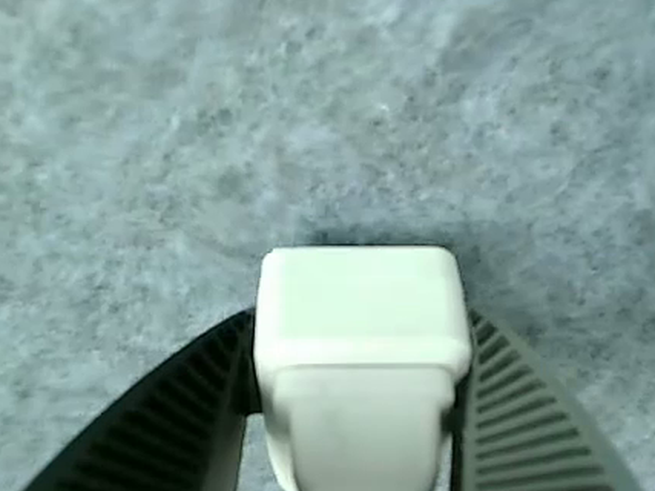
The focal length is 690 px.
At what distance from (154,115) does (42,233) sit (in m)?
0.028

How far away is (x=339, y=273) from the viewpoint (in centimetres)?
10.4

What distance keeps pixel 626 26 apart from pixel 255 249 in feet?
0.202

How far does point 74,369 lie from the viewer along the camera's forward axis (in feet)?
0.416

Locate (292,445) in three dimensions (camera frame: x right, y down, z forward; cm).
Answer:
(-0.5, 2.7, 9.4)

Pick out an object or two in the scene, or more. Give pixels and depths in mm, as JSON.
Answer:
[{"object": "white plug", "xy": [362, 388], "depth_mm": 96}, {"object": "grey table", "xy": [568, 62], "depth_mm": 92}]

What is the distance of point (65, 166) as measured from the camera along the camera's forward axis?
0.322 feet

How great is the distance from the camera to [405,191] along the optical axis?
0.105 m

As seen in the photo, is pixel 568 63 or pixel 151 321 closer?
pixel 568 63

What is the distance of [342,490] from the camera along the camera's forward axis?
0.295 feet

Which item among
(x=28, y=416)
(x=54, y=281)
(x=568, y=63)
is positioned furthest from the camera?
(x=28, y=416)

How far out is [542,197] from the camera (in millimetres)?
107

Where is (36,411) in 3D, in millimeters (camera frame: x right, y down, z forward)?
(-56, 32, 135)

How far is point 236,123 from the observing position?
0.095m

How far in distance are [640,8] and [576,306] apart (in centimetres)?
5.5

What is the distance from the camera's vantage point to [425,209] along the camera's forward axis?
107mm

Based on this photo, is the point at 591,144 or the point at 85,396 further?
the point at 85,396
